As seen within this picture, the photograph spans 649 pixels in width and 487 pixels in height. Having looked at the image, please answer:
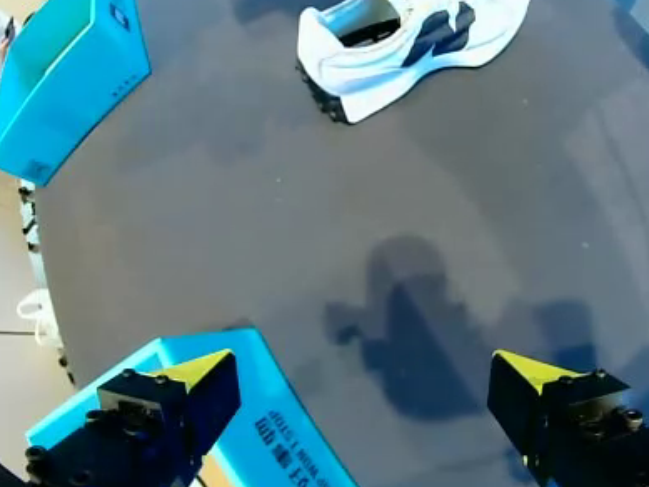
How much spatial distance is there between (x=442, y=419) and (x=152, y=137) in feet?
1.564

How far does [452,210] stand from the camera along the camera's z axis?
1.018 feet

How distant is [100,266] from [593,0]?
0.777 m

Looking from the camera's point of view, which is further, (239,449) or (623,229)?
(623,229)

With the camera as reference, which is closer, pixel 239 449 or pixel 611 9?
pixel 239 449

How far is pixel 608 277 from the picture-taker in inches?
10.20

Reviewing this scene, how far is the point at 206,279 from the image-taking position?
1.201 feet

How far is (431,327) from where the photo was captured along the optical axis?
300 millimetres

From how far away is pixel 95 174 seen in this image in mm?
448

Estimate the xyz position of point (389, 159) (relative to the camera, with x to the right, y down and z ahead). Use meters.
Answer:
(0.063, -0.082, 0.334)

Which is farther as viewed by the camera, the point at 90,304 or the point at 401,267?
the point at 90,304

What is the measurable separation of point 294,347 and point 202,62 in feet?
1.270

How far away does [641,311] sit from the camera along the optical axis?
0.242 metres

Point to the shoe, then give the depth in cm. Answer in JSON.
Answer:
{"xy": [411, 30], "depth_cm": 25.6}

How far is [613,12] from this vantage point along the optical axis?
28.1 centimetres

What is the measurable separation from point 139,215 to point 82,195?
0.150 m

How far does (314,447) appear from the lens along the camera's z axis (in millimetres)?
284

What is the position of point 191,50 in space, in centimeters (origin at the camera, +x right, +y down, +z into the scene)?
(-20.4, -27.6, 43.6)
